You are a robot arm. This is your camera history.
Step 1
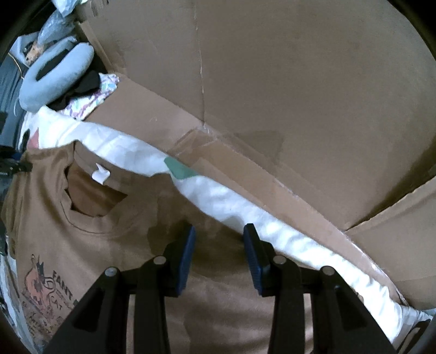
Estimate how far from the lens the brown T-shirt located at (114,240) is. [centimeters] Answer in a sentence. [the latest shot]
From the lens, the brown T-shirt located at (114,240) is about 13.4cm away.
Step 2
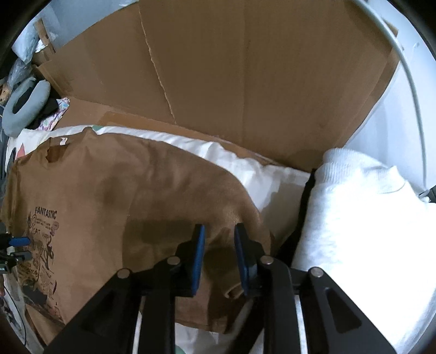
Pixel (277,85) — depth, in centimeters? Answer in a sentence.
Along the camera's viewing axis, pixel (277,85) is 12.4cm out.
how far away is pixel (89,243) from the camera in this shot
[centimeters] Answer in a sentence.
The camera is separated from pixel (89,243) by 16.4cm.
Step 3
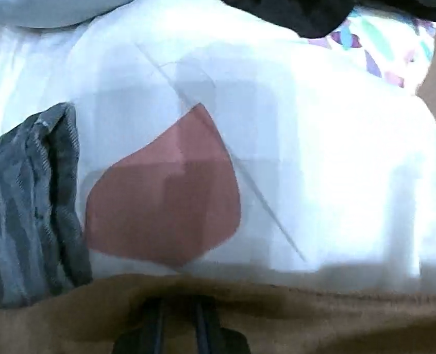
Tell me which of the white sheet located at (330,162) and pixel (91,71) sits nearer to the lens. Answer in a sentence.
Comparing the white sheet located at (330,162) with pixel (91,71), the nearer to the camera is the white sheet located at (330,162).
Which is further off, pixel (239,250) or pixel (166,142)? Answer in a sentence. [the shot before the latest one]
Of the pair pixel (239,250) and pixel (166,142), the one farther out is pixel (166,142).
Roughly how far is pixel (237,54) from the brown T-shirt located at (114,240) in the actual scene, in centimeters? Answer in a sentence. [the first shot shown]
distance from pixel (237,54) to the brown T-shirt located at (114,240) is roughly 20.0cm
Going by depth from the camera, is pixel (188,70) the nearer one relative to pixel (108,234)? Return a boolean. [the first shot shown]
false
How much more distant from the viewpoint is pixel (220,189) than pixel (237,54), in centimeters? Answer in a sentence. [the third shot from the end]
The extra depth of pixel (220,189) over pixel (237,54) is 4.7cm.
